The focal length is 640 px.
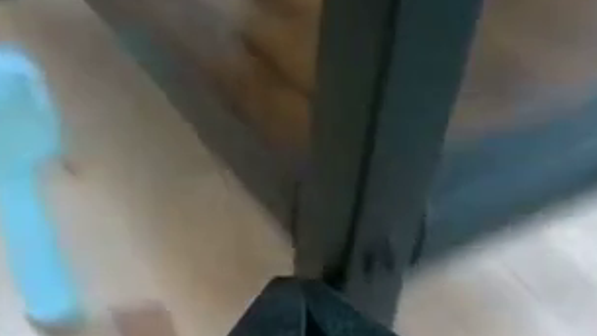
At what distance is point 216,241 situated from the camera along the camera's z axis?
0.268 m

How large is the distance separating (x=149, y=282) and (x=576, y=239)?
0.186 metres

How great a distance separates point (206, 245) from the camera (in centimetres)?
26.5

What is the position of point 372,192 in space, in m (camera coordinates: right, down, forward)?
(0.011, 0.004, 0.098)

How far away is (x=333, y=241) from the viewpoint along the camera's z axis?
105 millimetres

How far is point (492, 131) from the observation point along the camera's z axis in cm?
12.9

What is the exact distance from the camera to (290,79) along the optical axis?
0.142m

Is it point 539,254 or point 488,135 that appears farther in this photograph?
point 539,254

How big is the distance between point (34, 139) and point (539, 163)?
0.745 ft

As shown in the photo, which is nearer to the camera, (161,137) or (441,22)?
(441,22)

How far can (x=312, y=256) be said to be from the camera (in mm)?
111

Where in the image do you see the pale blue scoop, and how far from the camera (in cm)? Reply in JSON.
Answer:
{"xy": [2, 153], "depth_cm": 27.5}

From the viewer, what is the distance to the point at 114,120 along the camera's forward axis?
34.1 centimetres

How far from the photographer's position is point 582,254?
0.281 m

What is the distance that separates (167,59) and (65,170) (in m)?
0.167

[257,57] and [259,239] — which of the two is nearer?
[257,57]

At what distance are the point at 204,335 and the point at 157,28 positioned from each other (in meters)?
0.117

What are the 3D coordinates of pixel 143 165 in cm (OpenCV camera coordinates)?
(-7.7, -0.1, 30.9)
